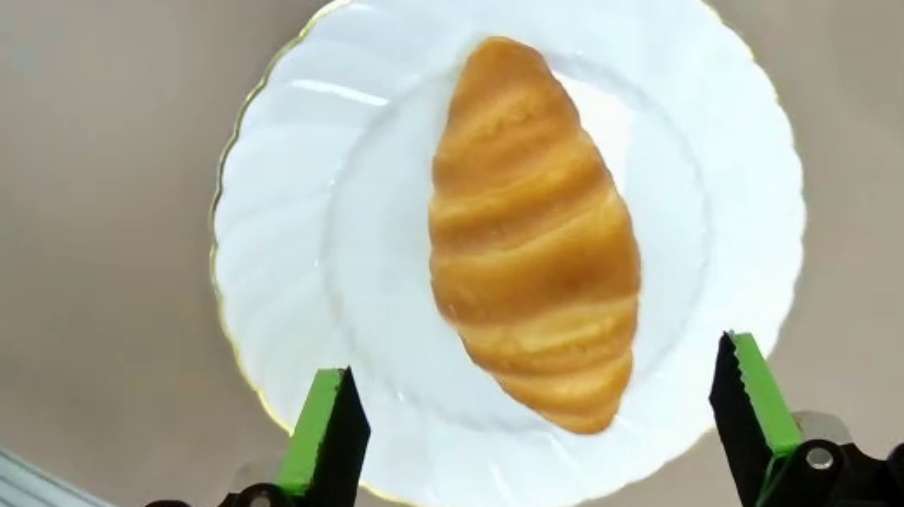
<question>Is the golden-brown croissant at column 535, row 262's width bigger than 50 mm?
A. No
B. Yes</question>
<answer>B.</answer>
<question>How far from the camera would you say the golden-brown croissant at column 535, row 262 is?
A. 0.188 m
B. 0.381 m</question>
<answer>A.</answer>
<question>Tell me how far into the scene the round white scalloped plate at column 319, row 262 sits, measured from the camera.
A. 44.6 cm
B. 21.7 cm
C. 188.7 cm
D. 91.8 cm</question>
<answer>B.</answer>
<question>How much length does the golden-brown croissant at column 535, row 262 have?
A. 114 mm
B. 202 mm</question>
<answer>A.</answer>
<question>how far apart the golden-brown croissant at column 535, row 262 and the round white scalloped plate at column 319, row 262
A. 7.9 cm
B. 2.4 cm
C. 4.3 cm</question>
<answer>A.</answer>
